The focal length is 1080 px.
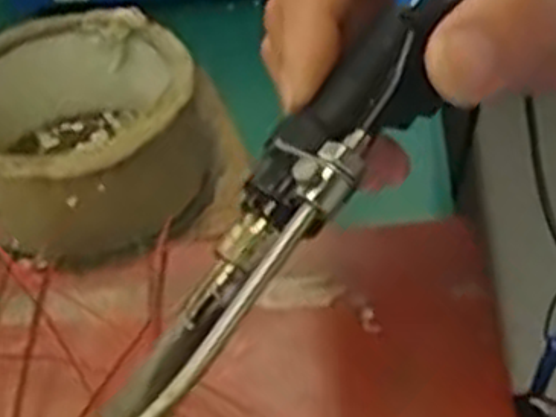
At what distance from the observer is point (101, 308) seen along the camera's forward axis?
316mm

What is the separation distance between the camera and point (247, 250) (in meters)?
0.239

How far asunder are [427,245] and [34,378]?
0.115 m

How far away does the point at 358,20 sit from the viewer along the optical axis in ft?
0.840

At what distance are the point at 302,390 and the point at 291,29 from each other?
0.318 feet

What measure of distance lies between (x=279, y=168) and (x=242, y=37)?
0.263 m

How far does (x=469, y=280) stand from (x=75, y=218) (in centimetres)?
13.0

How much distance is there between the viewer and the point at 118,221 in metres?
0.370

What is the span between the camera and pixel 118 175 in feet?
1.170

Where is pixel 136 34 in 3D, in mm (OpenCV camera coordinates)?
(-51, -63, 401)

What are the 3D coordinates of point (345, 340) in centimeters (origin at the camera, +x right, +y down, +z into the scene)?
(1.9, 3.6, 30.0)

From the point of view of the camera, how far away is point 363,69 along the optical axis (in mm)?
250

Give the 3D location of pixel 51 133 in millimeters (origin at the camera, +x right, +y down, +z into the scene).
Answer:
(-87, -29, 431)

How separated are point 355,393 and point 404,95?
89 mm

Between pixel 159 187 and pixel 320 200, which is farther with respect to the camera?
pixel 159 187

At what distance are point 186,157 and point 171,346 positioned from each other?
0.155m

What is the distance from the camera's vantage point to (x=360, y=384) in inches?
11.32

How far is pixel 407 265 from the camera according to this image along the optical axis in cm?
31.5

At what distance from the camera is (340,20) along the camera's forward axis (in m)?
0.254
